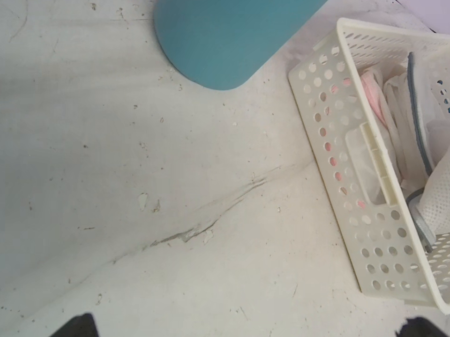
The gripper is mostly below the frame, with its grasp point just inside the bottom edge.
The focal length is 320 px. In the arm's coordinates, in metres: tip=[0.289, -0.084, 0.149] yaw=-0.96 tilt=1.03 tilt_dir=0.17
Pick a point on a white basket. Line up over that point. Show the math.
White basket: pixel (396, 272)
Where the gripper would land: (125, 321)
Error right in the image ≈ 0.214 m
Error up in the image ≈ 0.034 m
Image right, in the arm's axes = (cos(yaw), sin(yaw)) = (cos(-0.96), sin(-0.96)) = (0.574, -0.819)
Image up, in the arm's axes = (-sin(yaw), cos(yaw)) = (0.819, 0.574)
Move = error right × image right + error up × image up = 0.214 × (0.574, -0.819) + 0.034 × (0.819, 0.574) = (0.151, -0.156) m
New position = tip + move = (0.289, -0.084) + (0.151, -0.156) = (0.440, -0.240) m
Length of the move = √(0.151² + (-0.156)²) = 0.217 m
Already lined up (within 0.02 m)? 0.217 ≥ 0.02, so no
